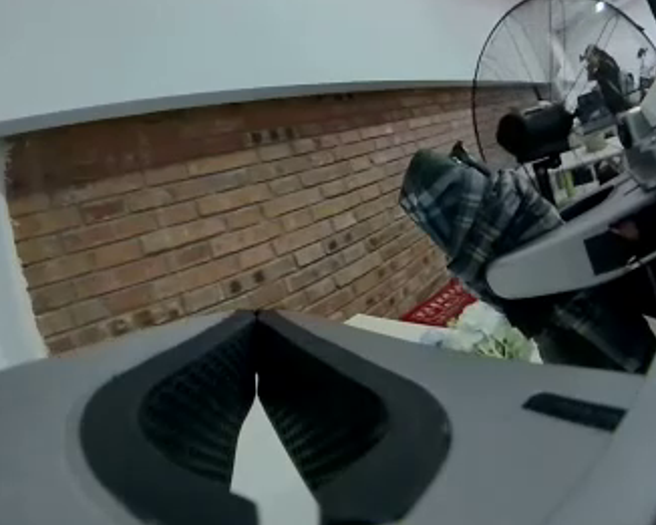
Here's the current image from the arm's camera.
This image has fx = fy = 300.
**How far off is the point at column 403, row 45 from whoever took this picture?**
The point at column 403, row 45 sits about 121.3 centimetres away.

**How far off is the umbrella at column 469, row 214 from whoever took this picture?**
The umbrella at column 469, row 214 sits about 18.8 centimetres away.

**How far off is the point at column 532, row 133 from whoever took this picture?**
The point at column 532, row 133 sits about 72.9 centimetres away.

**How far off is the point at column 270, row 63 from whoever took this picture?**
The point at column 270, row 63 sits about 75.7 centimetres away.

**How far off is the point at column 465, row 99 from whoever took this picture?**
The point at column 465, row 99 sits about 186.0 centimetres away.

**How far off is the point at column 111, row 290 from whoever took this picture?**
The point at column 111, row 290 sits about 64.6 centimetres away.

